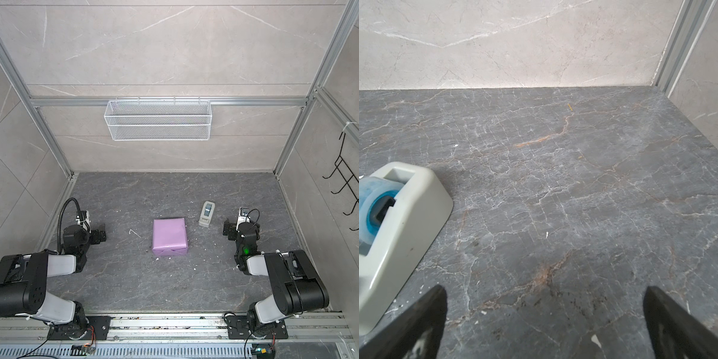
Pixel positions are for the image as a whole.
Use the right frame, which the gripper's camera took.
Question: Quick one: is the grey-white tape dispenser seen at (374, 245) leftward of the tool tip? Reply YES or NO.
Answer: YES

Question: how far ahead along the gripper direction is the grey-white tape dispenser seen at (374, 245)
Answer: 5.0 centimetres

